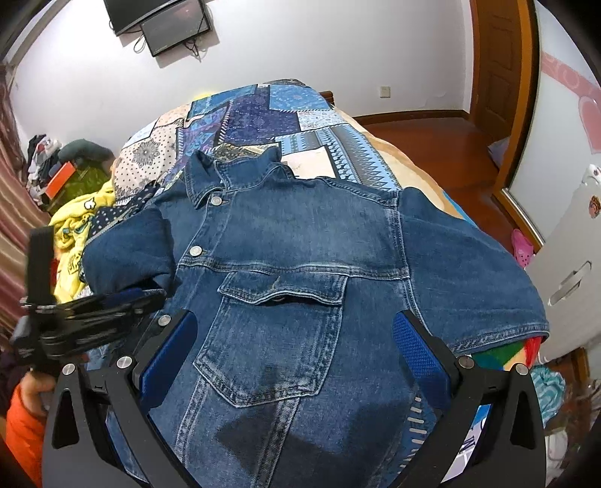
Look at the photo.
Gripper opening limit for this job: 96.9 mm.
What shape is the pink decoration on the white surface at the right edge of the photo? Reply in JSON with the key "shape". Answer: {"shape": "heart"}
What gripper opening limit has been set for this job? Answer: The gripper opening limit is set to 96.9 mm.
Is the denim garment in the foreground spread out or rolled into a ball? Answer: The denim garment is spread out.
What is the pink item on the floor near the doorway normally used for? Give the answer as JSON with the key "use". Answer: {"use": "wearing on the foot"}
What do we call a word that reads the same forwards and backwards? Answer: A palindrome
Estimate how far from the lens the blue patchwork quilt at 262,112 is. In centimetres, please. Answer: 58.2cm
